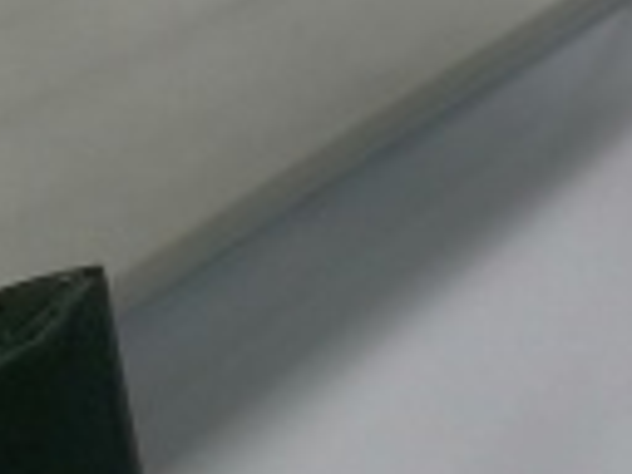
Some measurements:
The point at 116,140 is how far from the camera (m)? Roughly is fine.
approx. 0.29 metres
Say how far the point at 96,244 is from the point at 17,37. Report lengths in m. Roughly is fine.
approx. 0.09 metres
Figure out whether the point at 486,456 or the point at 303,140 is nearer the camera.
the point at 486,456
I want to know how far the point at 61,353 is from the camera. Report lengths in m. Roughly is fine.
approx. 0.08 metres
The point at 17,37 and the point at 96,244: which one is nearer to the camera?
the point at 96,244
